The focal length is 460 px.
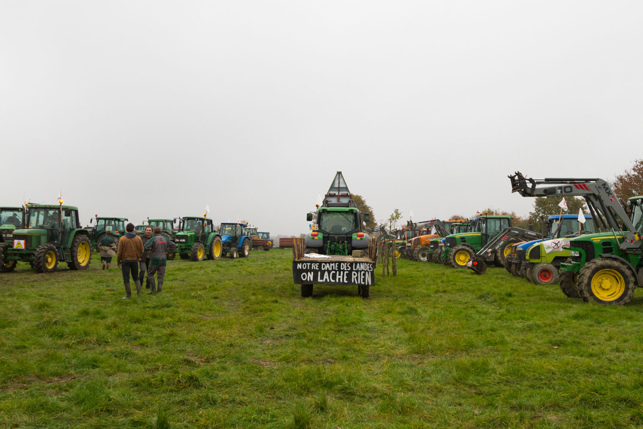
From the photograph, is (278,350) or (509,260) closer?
(278,350)

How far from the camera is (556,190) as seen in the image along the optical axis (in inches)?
405

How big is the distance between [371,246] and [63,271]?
10.8 metres

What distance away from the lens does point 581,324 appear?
709 cm

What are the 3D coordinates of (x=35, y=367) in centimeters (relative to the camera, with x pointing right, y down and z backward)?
(-295, 157, -480)

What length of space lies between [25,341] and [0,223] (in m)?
13.9

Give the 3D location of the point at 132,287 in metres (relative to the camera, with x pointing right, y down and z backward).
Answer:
(-4.83, 1.85, -11.87)

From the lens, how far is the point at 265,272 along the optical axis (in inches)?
664

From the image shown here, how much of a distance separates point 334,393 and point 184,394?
1337 millimetres

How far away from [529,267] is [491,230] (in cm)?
608

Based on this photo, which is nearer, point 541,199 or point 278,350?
point 278,350

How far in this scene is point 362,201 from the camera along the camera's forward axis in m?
58.8

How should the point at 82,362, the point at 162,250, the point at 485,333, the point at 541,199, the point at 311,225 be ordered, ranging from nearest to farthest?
1. the point at 82,362
2. the point at 485,333
3. the point at 162,250
4. the point at 311,225
5. the point at 541,199

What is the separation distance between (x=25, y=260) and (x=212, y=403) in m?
13.4

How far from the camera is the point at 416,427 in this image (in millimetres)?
3451

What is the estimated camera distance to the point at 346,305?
919 cm

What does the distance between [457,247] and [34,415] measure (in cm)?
1722

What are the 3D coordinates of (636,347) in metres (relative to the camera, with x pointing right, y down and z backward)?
(3.79, 1.60, -5.60)

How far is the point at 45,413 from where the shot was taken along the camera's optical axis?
3.65m

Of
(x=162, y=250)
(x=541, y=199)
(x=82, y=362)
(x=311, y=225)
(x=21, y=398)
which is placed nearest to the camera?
(x=21, y=398)

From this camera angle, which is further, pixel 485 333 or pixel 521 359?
pixel 485 333

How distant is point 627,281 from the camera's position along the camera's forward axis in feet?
29.1

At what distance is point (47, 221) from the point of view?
49.6ft
